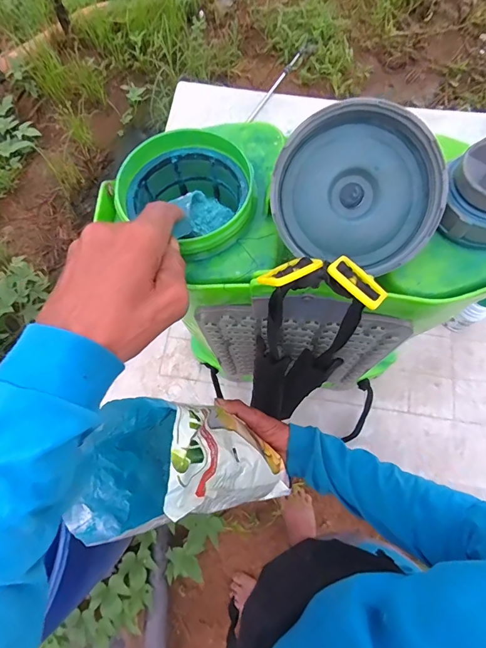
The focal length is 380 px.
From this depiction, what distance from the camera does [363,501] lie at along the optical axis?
0.45 metres

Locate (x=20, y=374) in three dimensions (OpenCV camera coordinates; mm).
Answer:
(-120, 27, 203)

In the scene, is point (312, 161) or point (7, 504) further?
point (312, 161)

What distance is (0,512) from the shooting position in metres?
0.18

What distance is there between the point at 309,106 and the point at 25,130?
1444 millimetres

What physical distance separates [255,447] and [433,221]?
0.955 ft

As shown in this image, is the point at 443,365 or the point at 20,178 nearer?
the point at 443,365

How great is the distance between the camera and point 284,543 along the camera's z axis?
3.909 ft

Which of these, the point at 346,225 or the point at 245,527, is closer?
the point at 346,225

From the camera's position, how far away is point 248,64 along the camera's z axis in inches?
71.97

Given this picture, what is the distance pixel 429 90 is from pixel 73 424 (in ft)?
7.36

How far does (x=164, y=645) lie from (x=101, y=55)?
251.5cm

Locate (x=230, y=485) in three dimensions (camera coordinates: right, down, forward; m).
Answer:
(-0.012, 0.163, 0.379)

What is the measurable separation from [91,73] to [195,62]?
498 millimetres

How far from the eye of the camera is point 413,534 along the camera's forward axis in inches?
16.09

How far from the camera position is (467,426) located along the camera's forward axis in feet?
2.21

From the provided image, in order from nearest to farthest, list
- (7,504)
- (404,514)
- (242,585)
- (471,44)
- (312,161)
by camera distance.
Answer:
(7,504) < (312,161) < (404,514) < (242,585) < (471,44)

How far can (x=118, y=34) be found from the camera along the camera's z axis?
6.136ft

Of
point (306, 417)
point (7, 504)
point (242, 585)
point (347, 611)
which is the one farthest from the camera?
point (242, 585)

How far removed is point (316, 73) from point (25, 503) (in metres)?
2.06

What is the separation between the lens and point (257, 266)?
319 millimetres

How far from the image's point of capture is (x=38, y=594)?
0.20m

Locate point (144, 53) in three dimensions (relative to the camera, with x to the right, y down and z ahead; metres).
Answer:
(-0.494, -1.363, 1.894)
